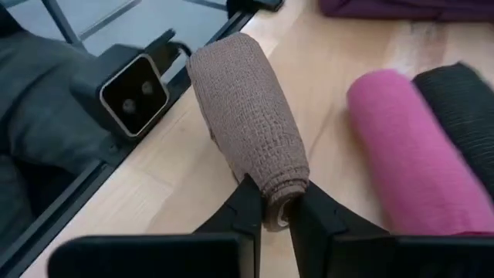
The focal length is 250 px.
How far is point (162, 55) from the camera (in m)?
0.181
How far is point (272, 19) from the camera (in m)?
0.255
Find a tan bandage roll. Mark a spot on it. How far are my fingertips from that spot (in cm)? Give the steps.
Where the fingertips would meet: at (272, 183), depth ≈ 10.9 cm
Tan bandage roll: at (247, 116), depth ≈ 10.4 cm
Forward = object depth - fingertip depth = 10.4 - 10.9 = -0.5 cm
Right of the fingertips ≈ -1.1 cm
Down from the fingertips ≈ -2.9 cm
Distance = sqrt(forward^2 + right^2 + down^2) = sqrt((-0.5)^2 + (-1.1)^2 + (-2.9)^2) = 3.1 cm
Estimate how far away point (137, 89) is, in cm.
15.7
